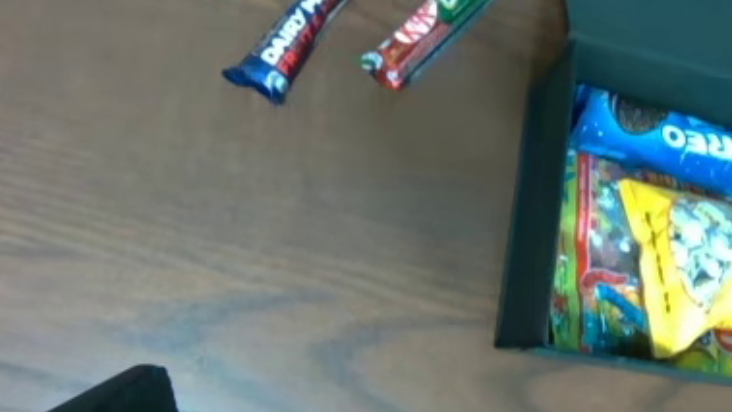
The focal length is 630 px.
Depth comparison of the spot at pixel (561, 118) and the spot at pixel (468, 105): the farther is the spot at pixel (468, 105).
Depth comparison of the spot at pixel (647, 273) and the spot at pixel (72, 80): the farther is the spot at pixel (72, 80).
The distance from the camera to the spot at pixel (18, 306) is 380 millimeters.
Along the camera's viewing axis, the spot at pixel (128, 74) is 412 millimeters out.
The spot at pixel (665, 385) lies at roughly 392 millimeters from the camera.
